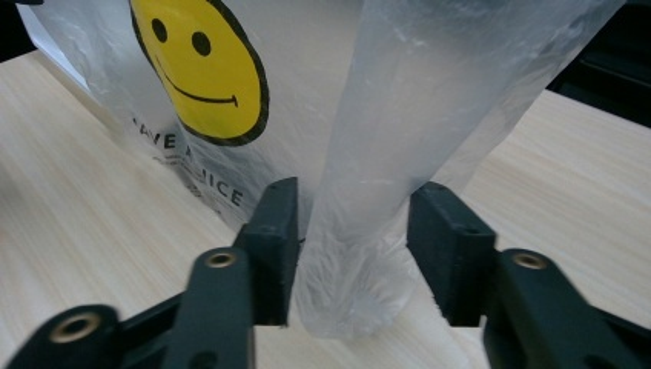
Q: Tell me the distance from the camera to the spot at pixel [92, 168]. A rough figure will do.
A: 0.34 m
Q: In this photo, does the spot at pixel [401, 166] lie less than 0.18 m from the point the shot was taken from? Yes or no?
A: yes
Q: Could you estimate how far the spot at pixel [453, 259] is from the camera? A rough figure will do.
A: 0.07 m
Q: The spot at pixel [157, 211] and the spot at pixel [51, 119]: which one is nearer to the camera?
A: the spot at pixel [157, 211]
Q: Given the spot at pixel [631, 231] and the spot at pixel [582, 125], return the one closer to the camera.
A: the spot at pixel [631, 231]
